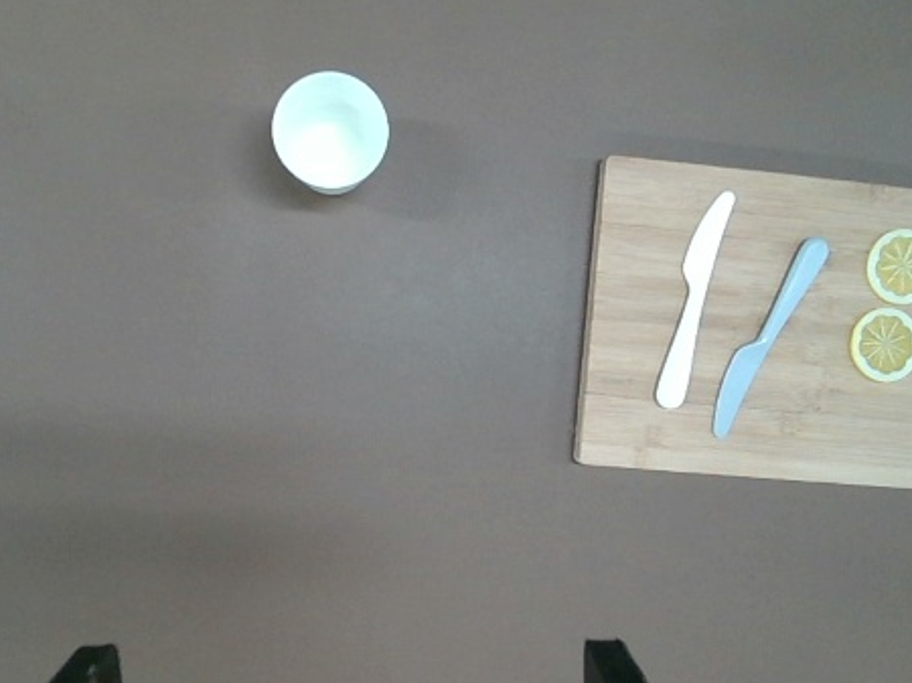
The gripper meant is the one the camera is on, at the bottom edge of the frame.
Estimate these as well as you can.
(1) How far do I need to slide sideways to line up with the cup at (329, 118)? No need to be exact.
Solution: Left: 4 centimetres.
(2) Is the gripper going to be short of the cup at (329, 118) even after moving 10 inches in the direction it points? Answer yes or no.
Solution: Yes.
